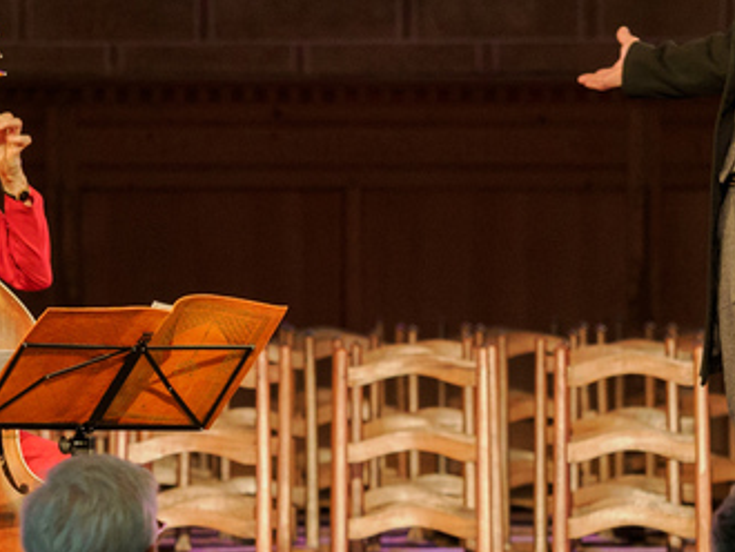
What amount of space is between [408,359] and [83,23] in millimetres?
7697

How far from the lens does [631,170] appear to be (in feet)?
64.0

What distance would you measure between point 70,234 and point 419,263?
171cm

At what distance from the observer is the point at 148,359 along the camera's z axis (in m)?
7.48

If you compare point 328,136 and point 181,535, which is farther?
point 328,136

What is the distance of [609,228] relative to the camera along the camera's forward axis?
64.4 feet

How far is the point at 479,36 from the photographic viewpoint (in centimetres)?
1937

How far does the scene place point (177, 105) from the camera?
19.5 m

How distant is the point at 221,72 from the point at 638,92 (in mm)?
11395

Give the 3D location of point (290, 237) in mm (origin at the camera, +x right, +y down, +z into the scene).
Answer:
(-371, -188, 19607)

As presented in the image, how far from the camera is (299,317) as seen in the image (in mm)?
19645

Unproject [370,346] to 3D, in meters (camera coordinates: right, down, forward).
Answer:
(0.01, 0.25, 14.74)

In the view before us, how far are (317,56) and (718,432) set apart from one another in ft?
8.57

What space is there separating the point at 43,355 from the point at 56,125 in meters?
12.1

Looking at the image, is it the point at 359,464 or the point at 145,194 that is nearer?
the point at 359,464

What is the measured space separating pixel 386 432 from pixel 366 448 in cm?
86

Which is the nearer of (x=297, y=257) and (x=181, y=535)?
(x=181, y=535)

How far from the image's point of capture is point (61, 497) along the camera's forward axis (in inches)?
202

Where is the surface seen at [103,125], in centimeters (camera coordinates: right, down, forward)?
(-127, -72, 1946)

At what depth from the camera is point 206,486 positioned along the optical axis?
1260cm

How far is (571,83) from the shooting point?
63.9ft
